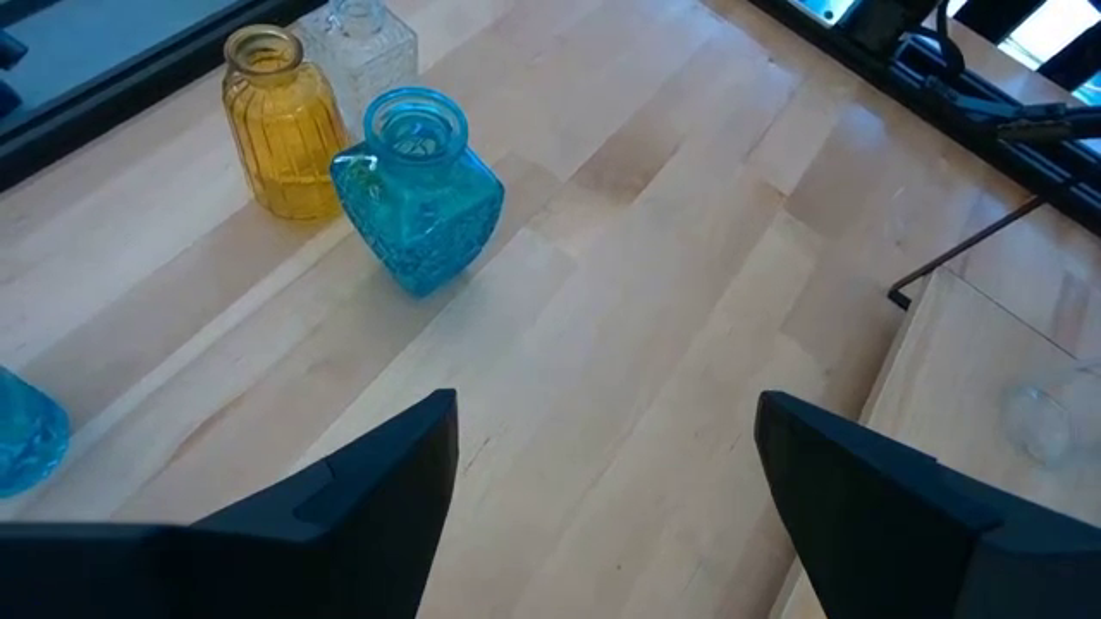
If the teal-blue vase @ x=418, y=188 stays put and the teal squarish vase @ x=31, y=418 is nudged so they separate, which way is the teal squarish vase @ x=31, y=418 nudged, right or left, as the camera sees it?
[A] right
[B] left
B
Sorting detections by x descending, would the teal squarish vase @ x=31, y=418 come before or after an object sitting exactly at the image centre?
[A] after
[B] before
A
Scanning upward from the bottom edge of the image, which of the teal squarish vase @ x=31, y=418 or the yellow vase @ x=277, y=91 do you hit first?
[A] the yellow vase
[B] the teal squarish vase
B
